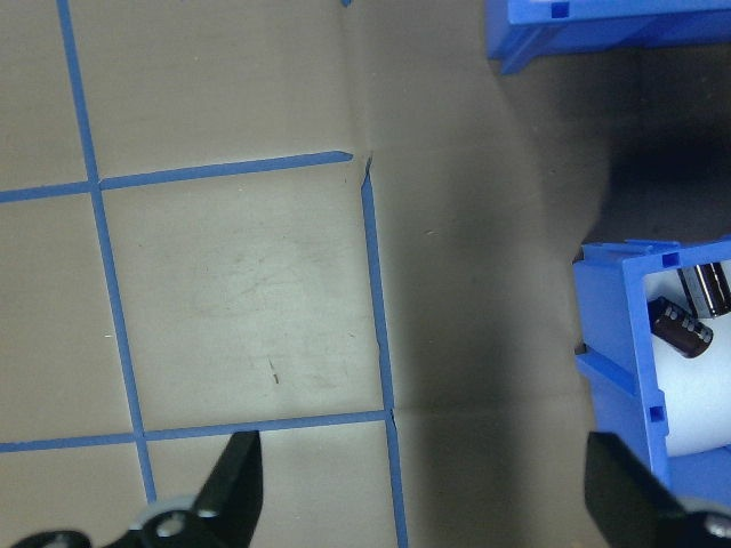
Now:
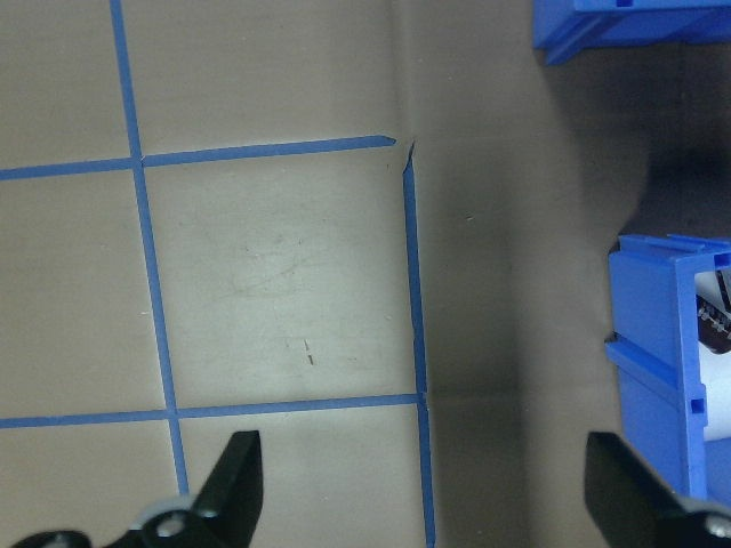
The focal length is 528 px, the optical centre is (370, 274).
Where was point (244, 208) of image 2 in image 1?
[204, 228]
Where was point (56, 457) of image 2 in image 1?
[26, 483]
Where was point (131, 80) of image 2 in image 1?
[86, 104]
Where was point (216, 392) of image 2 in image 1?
[183, 413]
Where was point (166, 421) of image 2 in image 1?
[134, 444]
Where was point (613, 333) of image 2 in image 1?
[582, 344]
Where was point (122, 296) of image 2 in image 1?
[85, 320]
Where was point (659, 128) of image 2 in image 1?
[619, 134]
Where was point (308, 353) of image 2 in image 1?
[273, 372]
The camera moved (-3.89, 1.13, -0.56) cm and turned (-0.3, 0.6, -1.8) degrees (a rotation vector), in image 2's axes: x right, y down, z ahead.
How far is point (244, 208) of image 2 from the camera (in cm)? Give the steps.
Same point in image 1: (204, 228)
Lens distortion: small
With the camera's turn undone = (204, 228) rotated by (0.3, -0.6, 1.8) degrees = (199, 220)
Disparity in x = 199 - 244 = -45 px
Pixels from centre = 199 - 370 = -171 px
Depth = (focal length * move right - pixels from centre * move ahead) / disparity = (528 * (-3.89) - (-171) * (-0.56)) / (-45) = (-2053.92 - 95.76) / (-45) = -2149.68 / (-45) = 47.8 cm
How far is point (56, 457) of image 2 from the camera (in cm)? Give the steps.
Same point in image 1: (26, 483)
Lens distortion: small
With the camera's turn undone = (26, 483) rotated by (0.3, -0.6, 1.8) degrees = (12, 470)
Disparity in x = 12 - 56 = -44 px
Pixels from centre = 12 - 370 = -358 px
Depth = (focal length * move right - pixels from centre * move ahead) / disparity = (528 * (-3.89) - (-358) * (-0.56)) / (-44) = (-2053.92 - 200.48) / (-44) = -2254.4 / (-44) = 51.2 cm
